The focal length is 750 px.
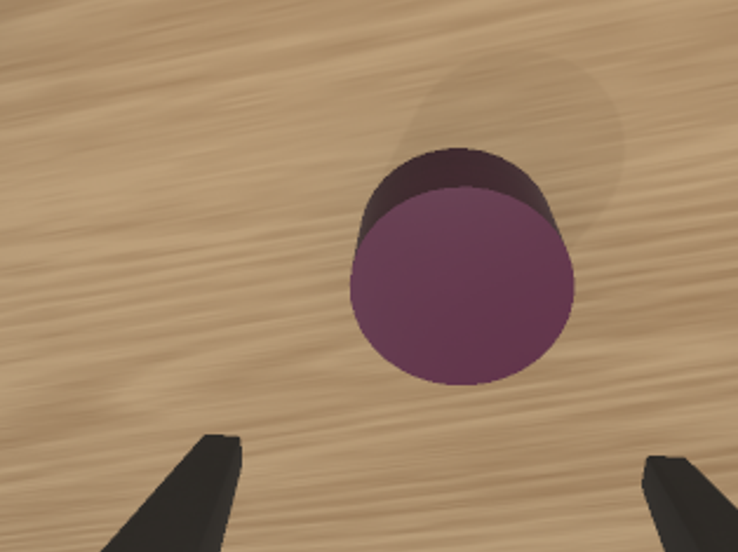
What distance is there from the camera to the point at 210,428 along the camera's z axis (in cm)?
24.2

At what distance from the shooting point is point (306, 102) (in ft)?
0.629

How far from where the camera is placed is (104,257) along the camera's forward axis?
0.217 meters

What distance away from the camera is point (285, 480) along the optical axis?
0.816 ft

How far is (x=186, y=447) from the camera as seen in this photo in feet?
0.806

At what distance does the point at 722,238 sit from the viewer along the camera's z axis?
201 millimetres

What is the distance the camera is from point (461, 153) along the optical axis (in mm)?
190

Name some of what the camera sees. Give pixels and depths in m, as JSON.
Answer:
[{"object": "cylinder", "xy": [459, 268], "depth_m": 0.178}]

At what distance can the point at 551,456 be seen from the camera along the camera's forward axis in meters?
0.237
